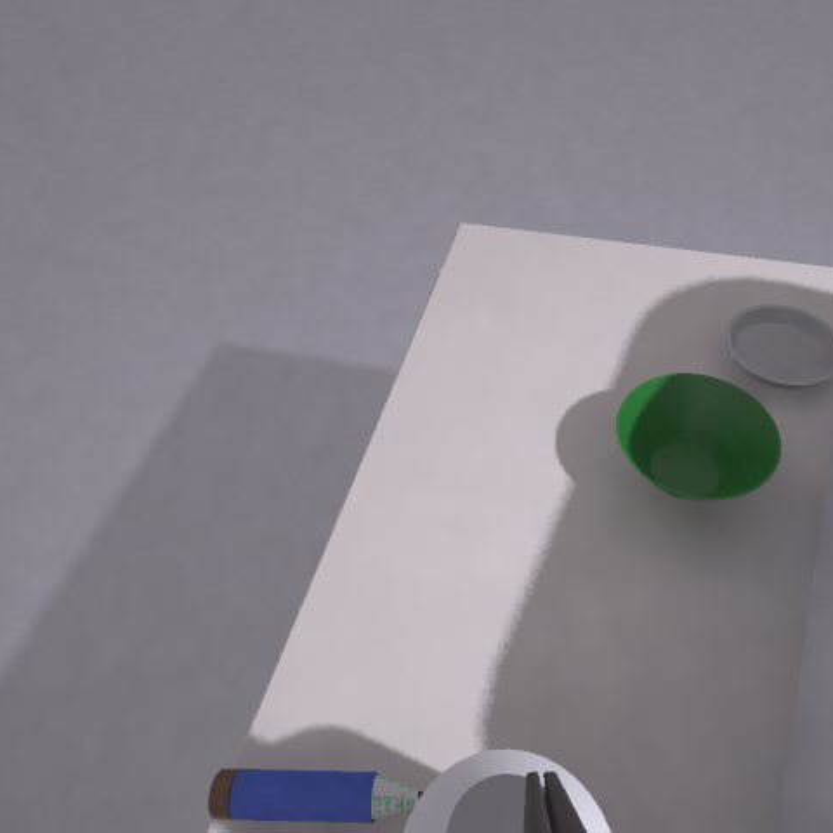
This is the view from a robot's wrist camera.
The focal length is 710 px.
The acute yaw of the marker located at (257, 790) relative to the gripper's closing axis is 2 degrees.
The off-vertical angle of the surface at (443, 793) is 35 degrees.
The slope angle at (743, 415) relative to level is 57 degrees.
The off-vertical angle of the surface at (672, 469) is 90 degrees.
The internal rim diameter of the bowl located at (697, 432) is 8 cm.
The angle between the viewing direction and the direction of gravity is 40 degrees.
